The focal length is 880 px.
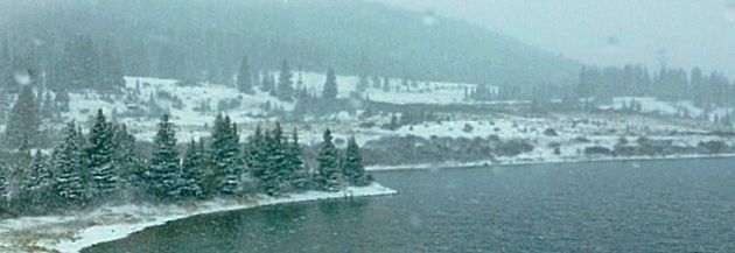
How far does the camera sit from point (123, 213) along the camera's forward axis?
77750mm

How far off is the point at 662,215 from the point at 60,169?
53.9m

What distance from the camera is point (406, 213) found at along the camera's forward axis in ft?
261

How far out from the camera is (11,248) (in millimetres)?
57219

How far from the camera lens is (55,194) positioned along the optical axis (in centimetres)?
7894

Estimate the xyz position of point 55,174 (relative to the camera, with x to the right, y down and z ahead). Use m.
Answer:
(-28.29, 4.34, 79.75)

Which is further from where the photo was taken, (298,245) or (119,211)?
(119,211)

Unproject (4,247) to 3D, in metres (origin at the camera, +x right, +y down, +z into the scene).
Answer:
(-23.76, 7.93, 57.50)

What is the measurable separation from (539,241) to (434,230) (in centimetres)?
921

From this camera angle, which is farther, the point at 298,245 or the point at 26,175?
the point at 26,175

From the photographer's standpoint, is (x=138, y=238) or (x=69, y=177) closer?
(x=138, y=238)

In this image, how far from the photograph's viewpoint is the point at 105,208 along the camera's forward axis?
260 feet

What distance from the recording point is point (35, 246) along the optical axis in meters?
59.2

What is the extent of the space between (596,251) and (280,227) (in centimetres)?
2591

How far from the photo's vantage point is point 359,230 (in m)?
69.4

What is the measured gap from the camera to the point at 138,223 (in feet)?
245

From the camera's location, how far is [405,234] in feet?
217

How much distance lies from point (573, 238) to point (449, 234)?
354 inches

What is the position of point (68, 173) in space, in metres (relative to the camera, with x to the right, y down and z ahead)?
(-27.13, 4.23, 79.75)

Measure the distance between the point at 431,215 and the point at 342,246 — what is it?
18474 mm

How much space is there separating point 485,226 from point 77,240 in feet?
102
